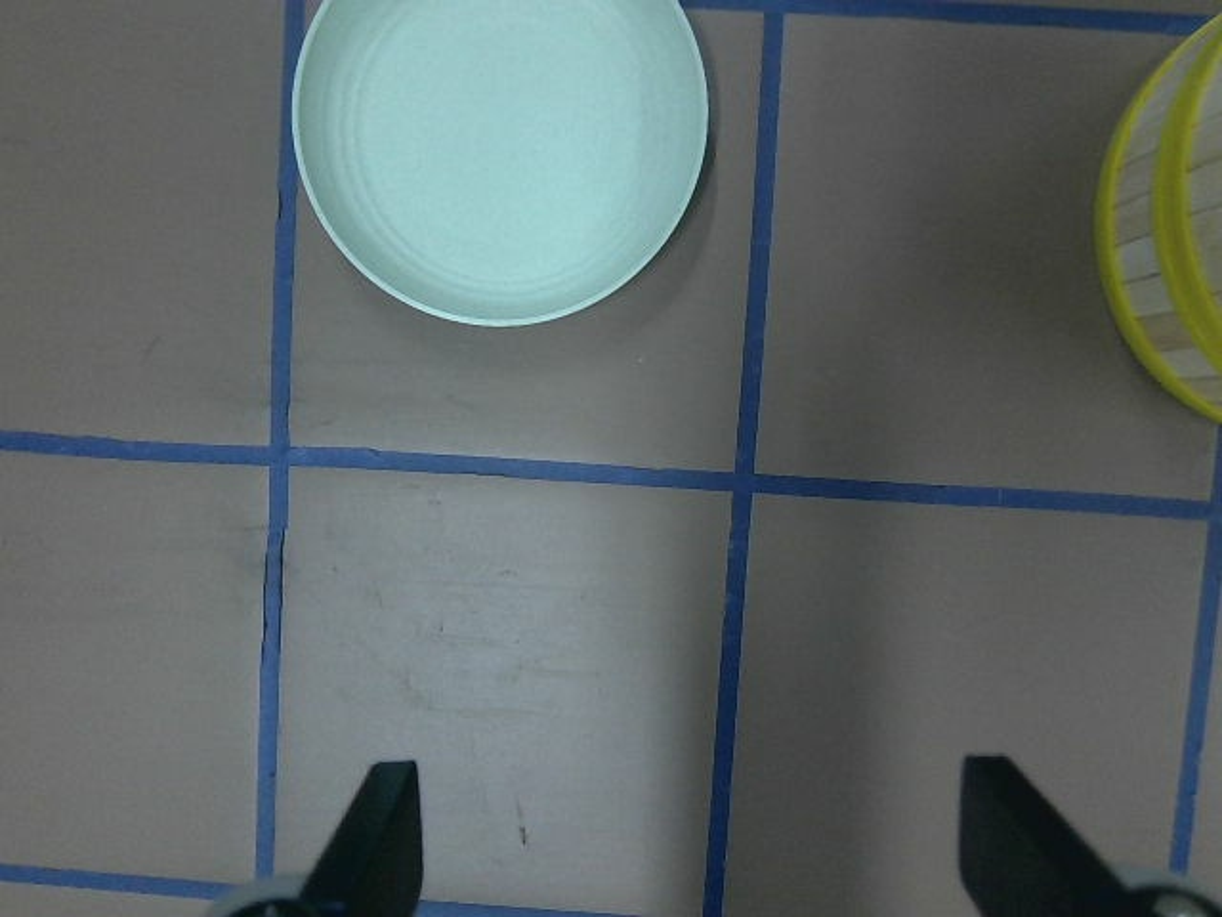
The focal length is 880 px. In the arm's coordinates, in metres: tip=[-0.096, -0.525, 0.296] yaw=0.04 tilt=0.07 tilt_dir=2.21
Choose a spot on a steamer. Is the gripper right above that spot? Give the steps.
Steamer: pixel (1156, 232)
Spot straight below the gripper: (662, 542)
Offset right in the picture ≈ 0.218 m
Offset up in the picture ≈ 0.144 m
Picture right, in the arm's axes = (cos(yaw), sin(yaw)) = (cos(0.04), sin(0.04)) = (0.999, 0.040)
Picture up, in the arm's axes = (-sin(yaw), cos(yaw)) = (-0.040, 0.999)
Move = offset right · picture right + offset up · picture up = 0.218 · (0.999, 0.040) + 0.144 · (-0.040, 0.999) = (0.212, 0.153) m
New position = tip + move = (-0.096, -0.525) + (0.212, 0.153) = (0.116, -0.372) m
Length of the move = √(0.212² + 0.153²) = 0.261 m
Lined up (within 0.02 m)? 0.261 ≥ 0.02, so no
